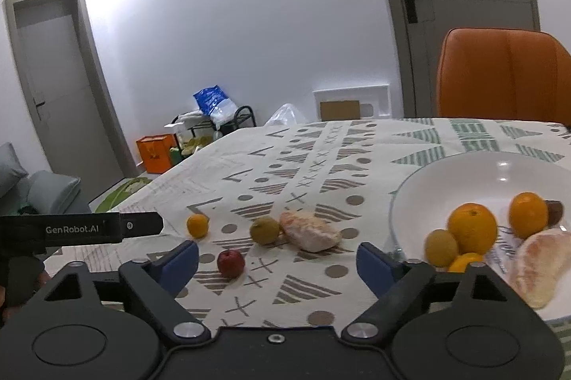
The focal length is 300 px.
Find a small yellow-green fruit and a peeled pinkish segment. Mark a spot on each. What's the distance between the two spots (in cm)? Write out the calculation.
Small yellow-green fruit: at (264, 230), depth ≈ 26.5 cm
Peeled pinkish segment: at (311, 233), depth ≈ 24.7 cm
Gap in the image plane ≈ 4.0 cm
Depth gap = 26.5 − 24.7 = 1.8 cm
Straight-line distance = √(gap in the image plane² + depth gap²) = √(4.0² + 1.8²) = 4.4 cm
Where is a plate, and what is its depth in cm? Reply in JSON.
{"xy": [489, 179], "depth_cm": 23.5}
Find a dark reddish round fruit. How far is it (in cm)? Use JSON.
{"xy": [231, 263], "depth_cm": 24.0}
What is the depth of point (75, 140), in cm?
220.7
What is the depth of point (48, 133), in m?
1.96
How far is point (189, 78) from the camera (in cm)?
212.7
